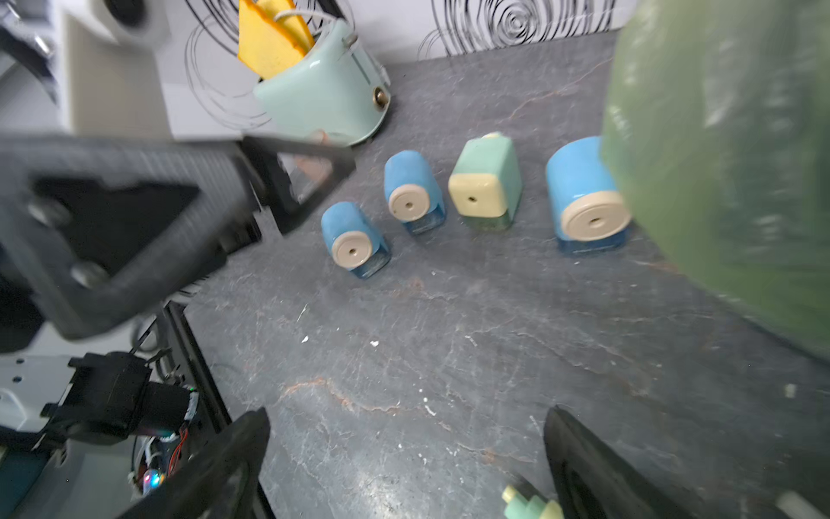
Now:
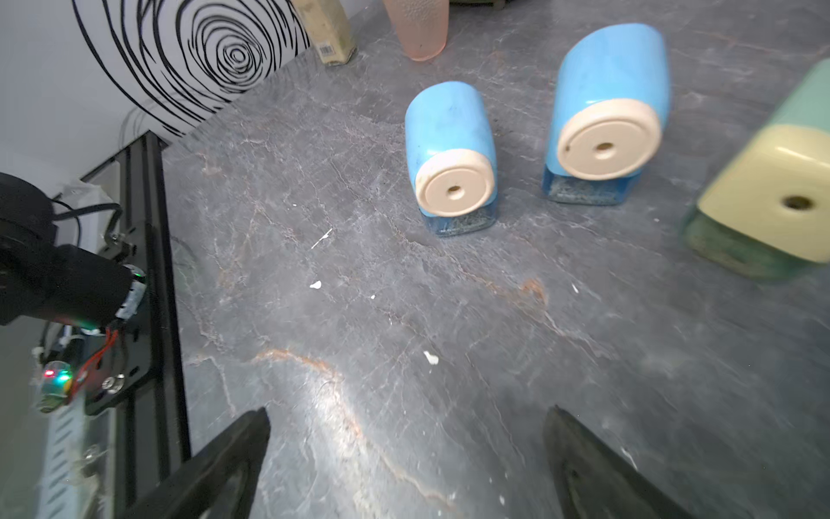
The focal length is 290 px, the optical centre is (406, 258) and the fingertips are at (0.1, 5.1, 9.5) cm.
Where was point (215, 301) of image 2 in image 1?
[246, 381]
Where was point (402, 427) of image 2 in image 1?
[367, 385]
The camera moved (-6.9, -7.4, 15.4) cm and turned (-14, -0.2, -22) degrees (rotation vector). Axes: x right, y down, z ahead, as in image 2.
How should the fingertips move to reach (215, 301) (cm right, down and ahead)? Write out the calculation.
Match in image 1: (246, 381)
Lens distortion: small, but non-square pixels can throw off triangulation
Depth ≈ 27.7 cm
Right of the camera ≈ -18.3 cm
Down from the camera ≈ 3.8 cm
From the fingertips = (right, down, depth) − fingertips = (-18.3, 3.8, 27.7) − (0.1, 5.1, 9.5) = (-18.4, -1.3, 18.2) cm
Between the fingers? no
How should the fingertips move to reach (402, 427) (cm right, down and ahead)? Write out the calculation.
Match in image 1: (367, 385)
Lens distortion: small
With the camera's turn undone = (367, 385) rotated by (14, 0.2, 22) degrees = (342, 287)
Disparity in y = 287 − 427 = -140 px
Pixels from centre = 287 − 258 = 29 px
Depth = (focal length × move down − pixels from centre × move ahead) / disparity = (290 × (-7.4) − 29 × 15.4) / (-140) = (-2146 − 446.6) / (-140) = -2592.6 / (-140) = 18.5 cm
Right of the camera ≈ -0.2 cm
Down from the camera ≈ 10.0 cm
From the fingertips = (right, down, depth) − fingertips = (-0.2, 10.0, 18.5) − (0.1, 5.1, 9.5) = (-0.3, 4.9, 9.0) cm
Between the fingers? no
